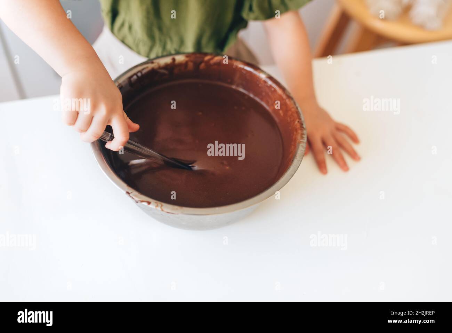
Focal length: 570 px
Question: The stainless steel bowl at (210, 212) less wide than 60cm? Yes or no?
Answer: Yes.

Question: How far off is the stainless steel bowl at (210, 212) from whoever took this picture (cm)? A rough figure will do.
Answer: It's roughly 66cm from the lens.

